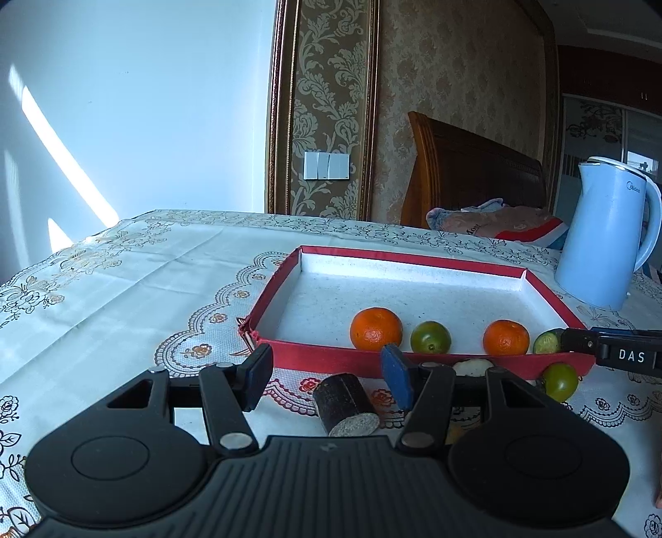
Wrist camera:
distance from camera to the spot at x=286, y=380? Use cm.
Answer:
22.2 centimetres.
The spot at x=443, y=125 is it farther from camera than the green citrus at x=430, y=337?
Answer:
Yes.
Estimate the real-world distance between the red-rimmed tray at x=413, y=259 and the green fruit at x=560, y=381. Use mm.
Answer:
236 millimetres.
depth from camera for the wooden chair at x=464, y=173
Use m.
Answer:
1.330 metres.
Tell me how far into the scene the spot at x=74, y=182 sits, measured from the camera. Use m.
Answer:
0.624 metres.
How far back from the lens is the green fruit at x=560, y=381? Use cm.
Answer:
18.3 centimetres.
